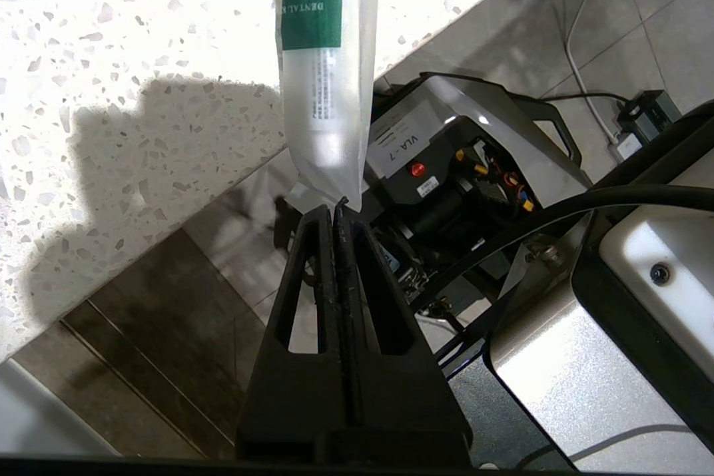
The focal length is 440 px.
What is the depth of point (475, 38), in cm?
101.9
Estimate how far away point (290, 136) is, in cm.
13.9
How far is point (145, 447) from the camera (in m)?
0.48
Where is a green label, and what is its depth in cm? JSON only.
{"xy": [300, 37], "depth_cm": 12.4}
